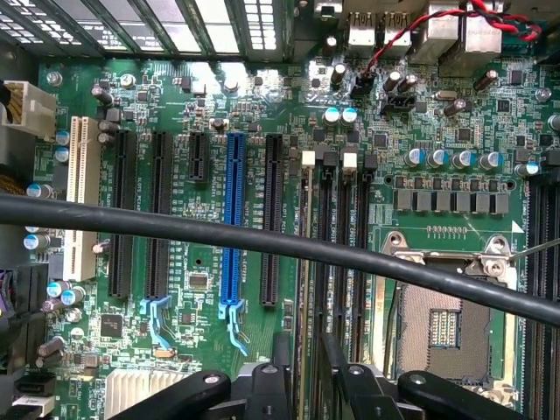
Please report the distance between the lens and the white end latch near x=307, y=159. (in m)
Around 0.17 metres

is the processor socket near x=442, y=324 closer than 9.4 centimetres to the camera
Nope

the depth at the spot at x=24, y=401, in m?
Around 0.18 metres

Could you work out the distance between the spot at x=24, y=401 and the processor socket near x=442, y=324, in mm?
Around 230 millimetres

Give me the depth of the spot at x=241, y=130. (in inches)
Around 8 inches

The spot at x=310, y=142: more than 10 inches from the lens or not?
Nope

